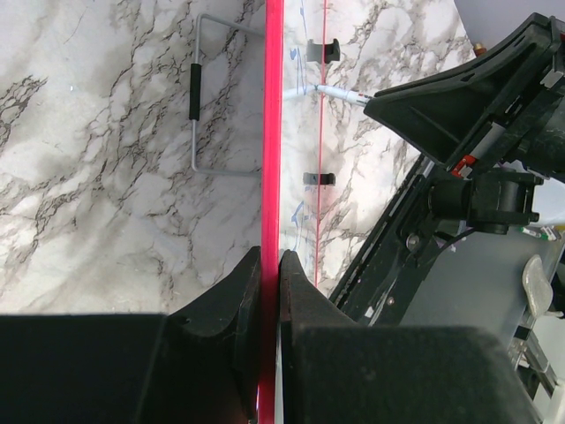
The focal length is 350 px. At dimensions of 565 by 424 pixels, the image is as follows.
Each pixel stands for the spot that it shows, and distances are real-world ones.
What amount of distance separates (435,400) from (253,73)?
38.1 cm

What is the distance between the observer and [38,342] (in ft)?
0.121

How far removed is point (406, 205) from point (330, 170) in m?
0.164

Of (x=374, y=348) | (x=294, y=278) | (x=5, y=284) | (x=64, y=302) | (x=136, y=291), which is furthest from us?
(x=136, y=291)

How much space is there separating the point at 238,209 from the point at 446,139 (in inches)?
8.36

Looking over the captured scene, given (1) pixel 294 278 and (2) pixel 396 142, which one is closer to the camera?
(1) pixel 294 278

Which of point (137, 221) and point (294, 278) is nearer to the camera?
point (294, 278)

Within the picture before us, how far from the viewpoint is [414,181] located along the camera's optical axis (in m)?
0.544

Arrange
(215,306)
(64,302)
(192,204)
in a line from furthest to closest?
(192,204), (64,302), (215,306)

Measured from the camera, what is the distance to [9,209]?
10.35 inches

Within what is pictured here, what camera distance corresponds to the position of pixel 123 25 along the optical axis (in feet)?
0.972

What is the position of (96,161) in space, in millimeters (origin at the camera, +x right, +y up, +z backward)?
(-161, 47, -294)

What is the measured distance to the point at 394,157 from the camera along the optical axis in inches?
20.06

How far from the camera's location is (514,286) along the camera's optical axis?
0.768 meters

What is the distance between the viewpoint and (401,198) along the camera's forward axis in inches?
20.77

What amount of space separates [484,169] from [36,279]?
0.354 m

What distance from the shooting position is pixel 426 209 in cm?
54.8

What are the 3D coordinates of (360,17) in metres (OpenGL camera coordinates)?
(0.100, 0.263, -0.452)

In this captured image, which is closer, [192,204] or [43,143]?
[43,143]

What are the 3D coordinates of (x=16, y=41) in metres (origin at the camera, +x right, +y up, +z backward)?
(-0.202, 0.132, -0.258)

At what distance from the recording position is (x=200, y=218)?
1.149 feet

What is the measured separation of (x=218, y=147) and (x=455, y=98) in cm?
22.0

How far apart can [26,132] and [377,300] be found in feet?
1.509
